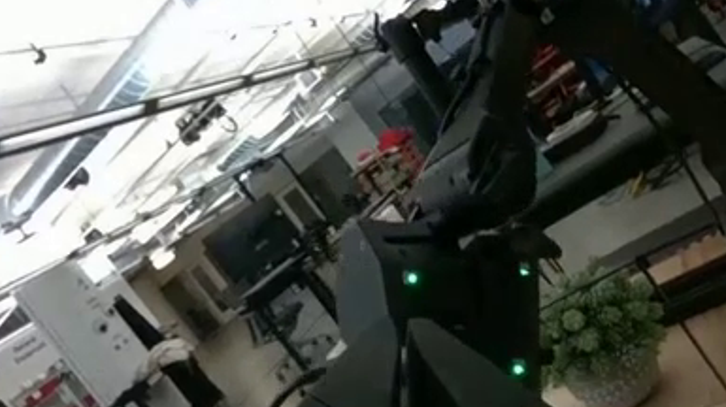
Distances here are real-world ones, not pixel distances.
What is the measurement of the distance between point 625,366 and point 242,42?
15.422ft

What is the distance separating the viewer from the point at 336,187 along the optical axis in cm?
503.9

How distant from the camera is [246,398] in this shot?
5.066 m

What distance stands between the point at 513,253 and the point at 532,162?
61mm

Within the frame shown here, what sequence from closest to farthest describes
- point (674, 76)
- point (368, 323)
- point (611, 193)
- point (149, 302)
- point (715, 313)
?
point (368, 323) → point (674, 76) → point (715, 313) → point (611, 193) → point (149, 302)

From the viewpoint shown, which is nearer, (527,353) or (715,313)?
(527,353)

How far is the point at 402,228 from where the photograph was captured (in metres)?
0.372

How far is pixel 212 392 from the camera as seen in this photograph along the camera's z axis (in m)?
5.061

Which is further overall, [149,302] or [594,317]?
[149,302]

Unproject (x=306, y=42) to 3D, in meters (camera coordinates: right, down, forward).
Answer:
(-0.466, -1.303, 5.039)

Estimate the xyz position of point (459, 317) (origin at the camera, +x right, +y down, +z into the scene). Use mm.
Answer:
(56, 67, 356)

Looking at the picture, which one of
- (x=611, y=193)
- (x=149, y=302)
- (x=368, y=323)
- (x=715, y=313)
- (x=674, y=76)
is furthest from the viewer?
(x=149, y=302)

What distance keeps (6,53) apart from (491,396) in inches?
155.97

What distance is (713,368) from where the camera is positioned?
584 millimetres

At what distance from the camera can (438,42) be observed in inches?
43.26

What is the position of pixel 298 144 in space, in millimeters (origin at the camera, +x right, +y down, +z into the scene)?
(-530, -478, 5030)

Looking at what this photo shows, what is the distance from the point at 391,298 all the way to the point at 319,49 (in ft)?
16.233

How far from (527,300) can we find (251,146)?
187.21 inches

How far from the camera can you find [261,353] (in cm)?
512.3

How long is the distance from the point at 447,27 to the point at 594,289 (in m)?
0.643

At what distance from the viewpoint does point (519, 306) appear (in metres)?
0.374

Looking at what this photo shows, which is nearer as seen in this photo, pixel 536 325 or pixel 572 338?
pixel 536 325

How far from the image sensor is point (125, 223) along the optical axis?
474.9cm
